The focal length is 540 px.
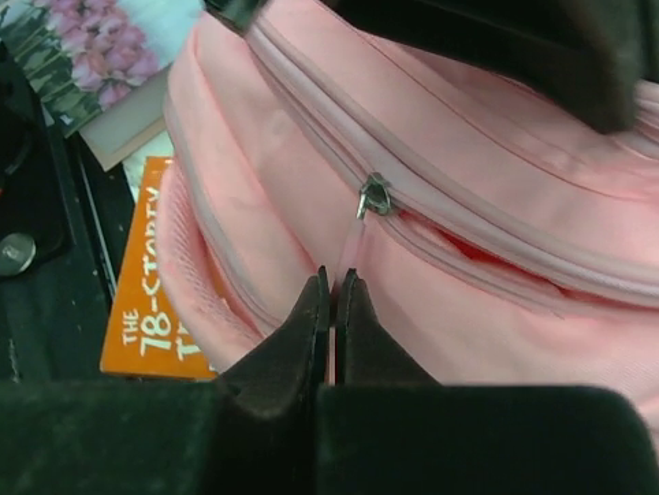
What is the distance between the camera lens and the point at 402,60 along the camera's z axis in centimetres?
15.7

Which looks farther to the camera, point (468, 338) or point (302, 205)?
point (302, 205)

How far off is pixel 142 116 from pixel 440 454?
37.8 cm

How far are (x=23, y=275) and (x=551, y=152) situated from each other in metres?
0.343

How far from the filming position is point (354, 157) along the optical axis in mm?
155

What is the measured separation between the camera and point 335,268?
0.159 meters

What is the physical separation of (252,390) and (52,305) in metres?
0.316

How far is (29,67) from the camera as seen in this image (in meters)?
0.371

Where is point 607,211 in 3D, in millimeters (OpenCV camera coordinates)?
(73, -9, 136)

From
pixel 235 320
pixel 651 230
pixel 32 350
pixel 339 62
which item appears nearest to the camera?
pixel 651 230

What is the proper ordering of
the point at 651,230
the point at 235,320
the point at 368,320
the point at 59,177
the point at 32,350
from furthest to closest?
the point at 59,177 → the point at 32,350 → the point at 235,320 → the point at 651,230 → the point at 368,320

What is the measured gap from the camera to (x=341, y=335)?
0.335 ft

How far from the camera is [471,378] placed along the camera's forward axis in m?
0.146

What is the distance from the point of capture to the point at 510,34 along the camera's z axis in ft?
0.384

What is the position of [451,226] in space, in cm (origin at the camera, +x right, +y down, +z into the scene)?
(3.3, -0.6, 14.3)

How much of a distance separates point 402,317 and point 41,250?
29.7 cm

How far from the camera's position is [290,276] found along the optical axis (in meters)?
0.168

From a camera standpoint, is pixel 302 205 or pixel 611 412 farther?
pixel 302 205

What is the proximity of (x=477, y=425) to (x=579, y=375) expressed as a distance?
0.123m

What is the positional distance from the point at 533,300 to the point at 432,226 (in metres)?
0.034

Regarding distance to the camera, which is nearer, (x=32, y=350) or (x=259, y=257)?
(x=259, y=257)

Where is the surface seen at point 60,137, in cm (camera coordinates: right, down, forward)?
(-19.6, -8.1, 39.9)

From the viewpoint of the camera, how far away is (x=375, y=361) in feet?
0.292
